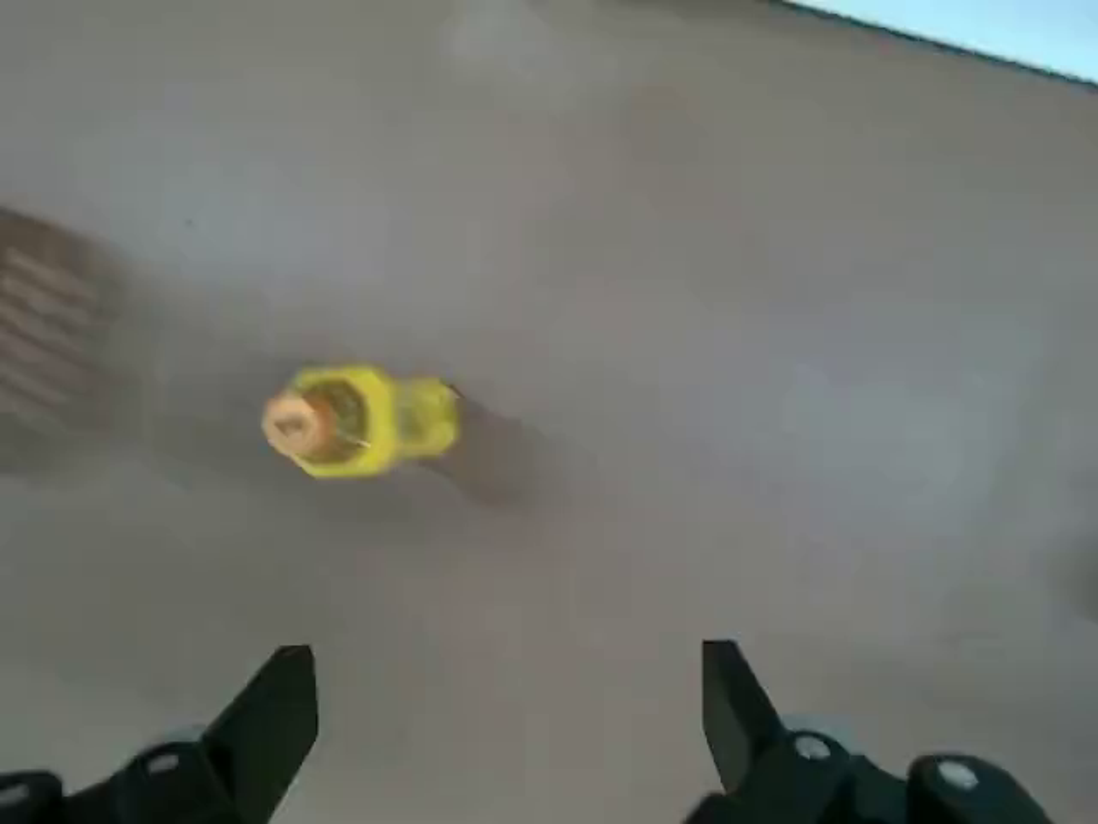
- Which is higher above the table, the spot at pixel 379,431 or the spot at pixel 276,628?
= spot at pixel 379,431
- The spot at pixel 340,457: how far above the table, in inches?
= 6.8
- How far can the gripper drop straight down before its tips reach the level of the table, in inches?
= 14.3
